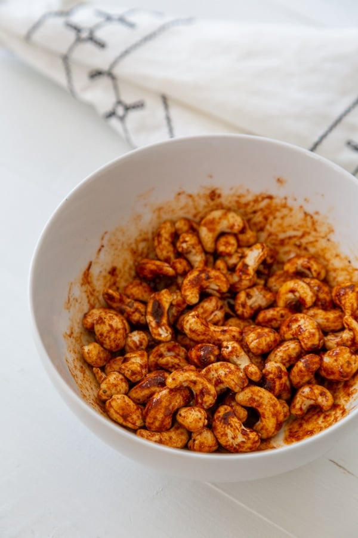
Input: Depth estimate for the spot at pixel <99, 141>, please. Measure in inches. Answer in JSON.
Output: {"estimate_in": 21.3}
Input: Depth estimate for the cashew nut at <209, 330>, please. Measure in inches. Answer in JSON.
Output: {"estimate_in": 17.0}
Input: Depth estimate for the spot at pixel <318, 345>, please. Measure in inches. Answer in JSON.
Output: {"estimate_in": 16.8}
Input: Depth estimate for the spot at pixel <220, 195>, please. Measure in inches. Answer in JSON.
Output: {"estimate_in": 18.4}
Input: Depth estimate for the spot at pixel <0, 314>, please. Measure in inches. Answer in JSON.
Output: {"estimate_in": 19.1}
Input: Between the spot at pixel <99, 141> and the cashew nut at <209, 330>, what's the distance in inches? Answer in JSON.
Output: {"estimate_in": 6.4}
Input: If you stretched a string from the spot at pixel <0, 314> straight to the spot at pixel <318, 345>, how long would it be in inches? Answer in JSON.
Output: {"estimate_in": 6.7}
